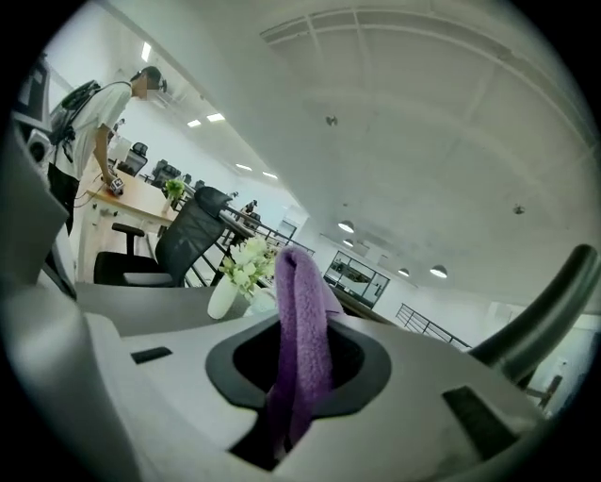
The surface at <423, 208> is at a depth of 264.3 centimeters.
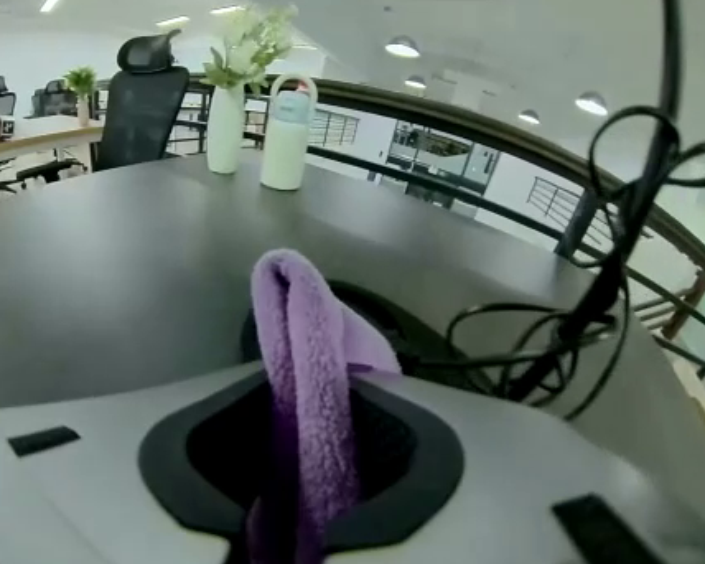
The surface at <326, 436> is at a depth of 7.6 centimeters.
